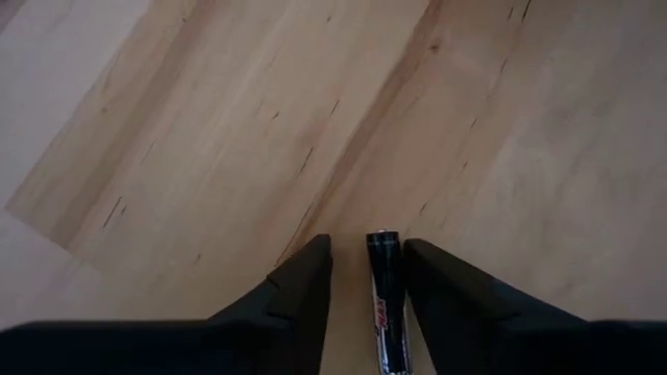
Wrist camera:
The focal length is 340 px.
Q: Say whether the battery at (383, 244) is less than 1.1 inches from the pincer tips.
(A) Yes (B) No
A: A
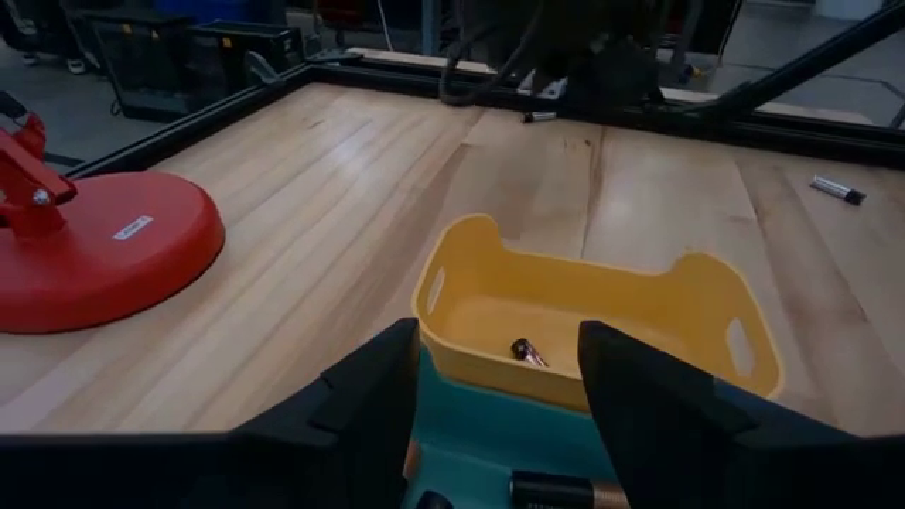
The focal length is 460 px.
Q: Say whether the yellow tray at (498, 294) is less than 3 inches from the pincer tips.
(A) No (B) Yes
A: A
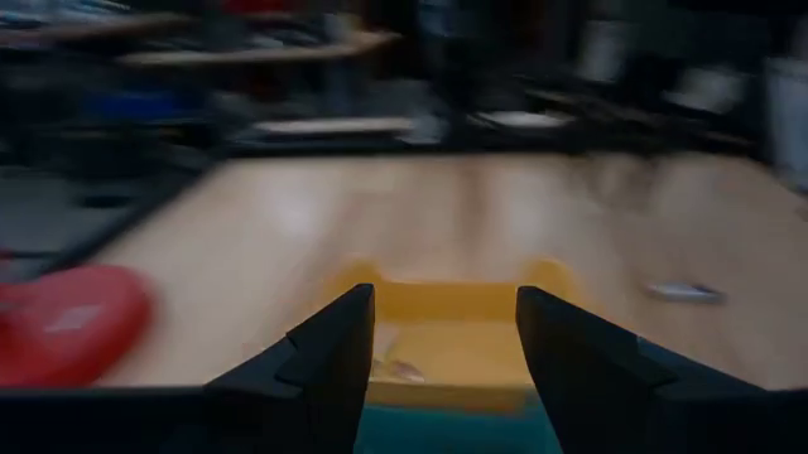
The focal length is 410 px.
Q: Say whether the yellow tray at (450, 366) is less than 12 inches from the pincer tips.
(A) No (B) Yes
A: B
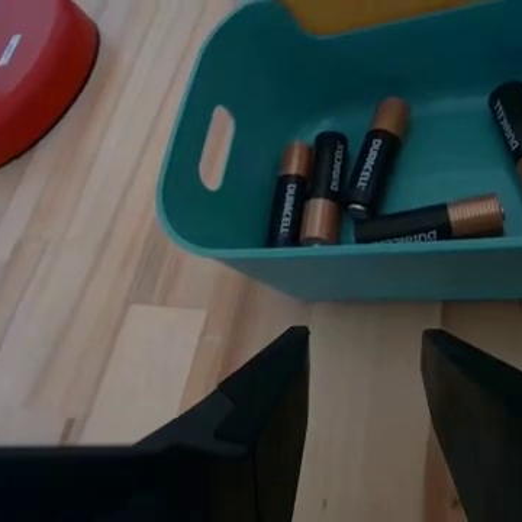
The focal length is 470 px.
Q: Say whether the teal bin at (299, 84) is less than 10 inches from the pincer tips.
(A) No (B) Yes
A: B
